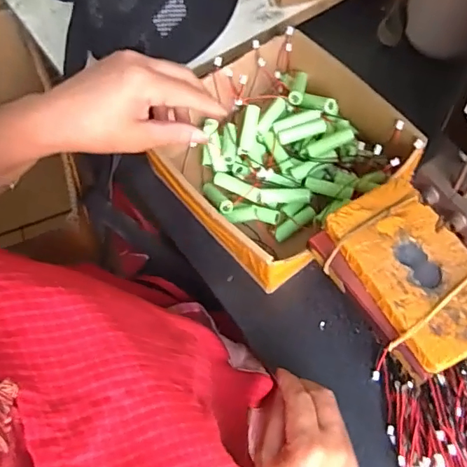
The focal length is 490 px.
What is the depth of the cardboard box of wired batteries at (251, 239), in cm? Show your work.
Edges: (206, 231), (363, 81)
Physical size ≈ 21.7 cm
Size in pixels = √((363 - 206)² + (231 - 81)²) = 217 px
Depth = focal length · physical size / size in pixels = 490 · 21.7 / 217 = 49.0 cm
